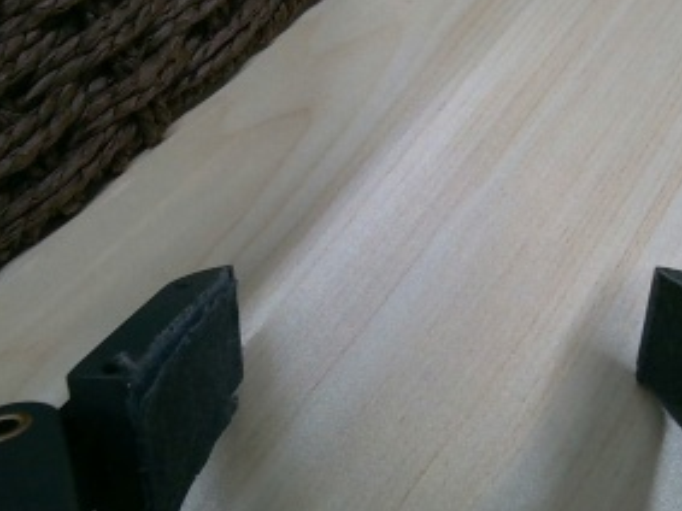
<question>Estimate the extra distance from the camera to the point at (608, 167) compared with the point at (524, 504). (in cm) Roughly is fine.</question>
<answer>3cm</answer>
<question>I want to know how far the point at (116, 285) is from the camera. (in cm) Roughly is fine.</question>
<answer>12cm</answer>
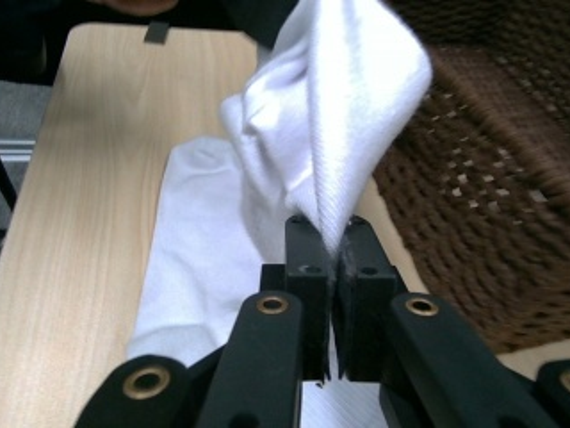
<question>I want to know how far the point at (529, 154) is from the camera. (in cm) Roughly is fine.</question>
<answer>17cm</answer>
